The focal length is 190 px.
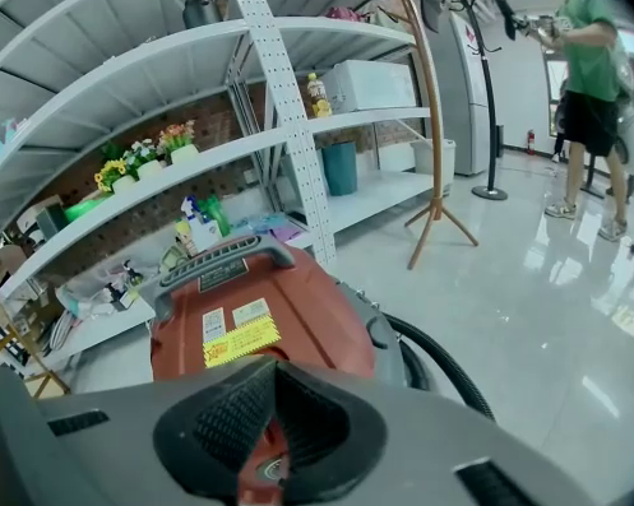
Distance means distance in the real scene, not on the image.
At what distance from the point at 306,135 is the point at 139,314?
96.8 centimetres

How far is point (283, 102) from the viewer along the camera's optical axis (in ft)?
1.86

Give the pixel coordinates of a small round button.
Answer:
(274,469)

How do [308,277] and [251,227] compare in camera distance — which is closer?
[308,277]

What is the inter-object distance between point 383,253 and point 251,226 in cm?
61.7

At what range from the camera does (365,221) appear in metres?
1.23

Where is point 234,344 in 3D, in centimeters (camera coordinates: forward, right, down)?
(12.8, -6.2, 7.1)

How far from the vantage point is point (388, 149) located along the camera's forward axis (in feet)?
5.45

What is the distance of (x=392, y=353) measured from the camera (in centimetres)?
18.7

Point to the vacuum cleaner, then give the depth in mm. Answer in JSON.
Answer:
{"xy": [260, 303], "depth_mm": 161}

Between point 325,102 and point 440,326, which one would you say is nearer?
point 440,326

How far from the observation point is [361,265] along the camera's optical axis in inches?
34.13

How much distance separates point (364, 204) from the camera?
3.215ft

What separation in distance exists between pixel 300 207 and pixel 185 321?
1.04m

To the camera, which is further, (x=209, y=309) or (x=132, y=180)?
(x=132, y=180)

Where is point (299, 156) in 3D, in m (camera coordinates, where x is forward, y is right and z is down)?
(0.668, -0.056, -0.354)

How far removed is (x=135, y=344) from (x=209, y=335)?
1.01m

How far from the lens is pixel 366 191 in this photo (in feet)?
3.77

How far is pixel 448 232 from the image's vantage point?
959mm
